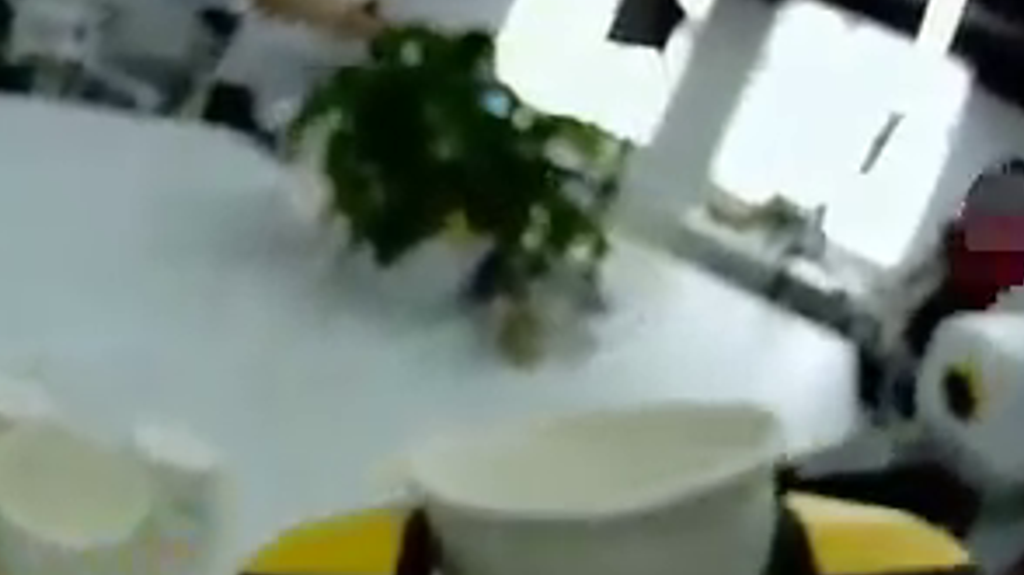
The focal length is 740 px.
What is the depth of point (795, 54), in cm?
520.5
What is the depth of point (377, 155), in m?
0.754
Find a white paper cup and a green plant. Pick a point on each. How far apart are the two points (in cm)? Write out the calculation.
White paper cup: at (71, 496), depth ≈ 22.1 cm
Green plant: at (433, 155), depth ≈ 71.7 cm
Offset across the image ≈ 16.5 cm
Depth offset = 71.7 - 22.1 = 49.6 cm
Straight-line distance = √(offset across the image² + depth offset²) = √(16.5² + 49.6²) = 52.3 cm
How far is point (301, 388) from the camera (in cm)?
55.0
